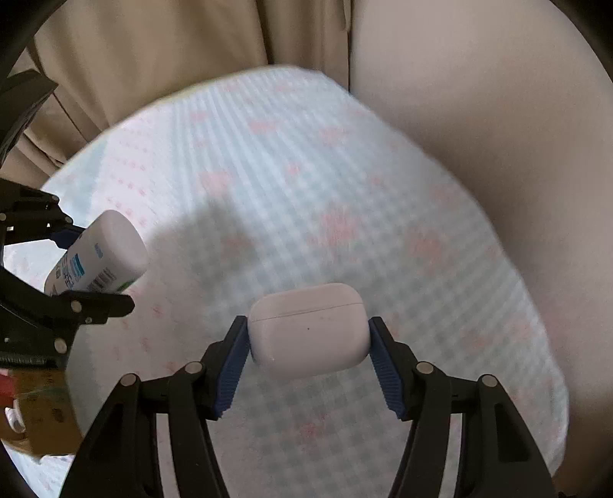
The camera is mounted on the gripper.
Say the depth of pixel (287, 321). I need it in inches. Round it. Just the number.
4

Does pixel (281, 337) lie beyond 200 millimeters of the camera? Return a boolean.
false

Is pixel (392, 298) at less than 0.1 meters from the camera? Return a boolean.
false

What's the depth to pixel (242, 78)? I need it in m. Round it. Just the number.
0.41

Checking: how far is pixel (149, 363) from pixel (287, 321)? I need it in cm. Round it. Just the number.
17

